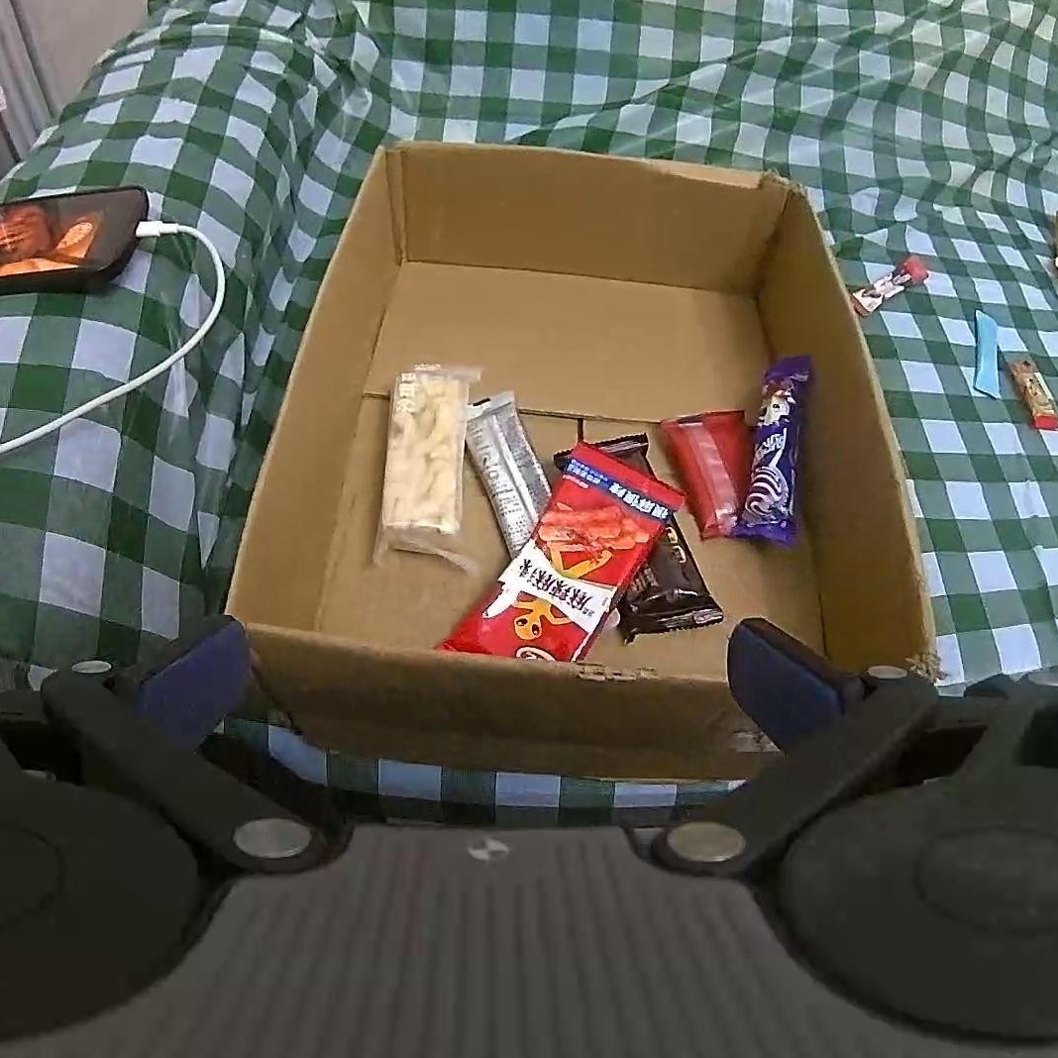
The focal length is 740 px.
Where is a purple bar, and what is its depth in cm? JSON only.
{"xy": [771, 452], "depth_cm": 38.9}
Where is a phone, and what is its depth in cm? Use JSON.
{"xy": [18, 243], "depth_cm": 33.7}
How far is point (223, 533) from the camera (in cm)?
40.6
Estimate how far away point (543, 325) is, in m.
0.50
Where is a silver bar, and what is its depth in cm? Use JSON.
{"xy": [508, 471], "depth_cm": 41.2}
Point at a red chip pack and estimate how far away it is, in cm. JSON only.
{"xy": [573, 570], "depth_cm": 36.3}
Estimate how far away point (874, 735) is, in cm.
7.6
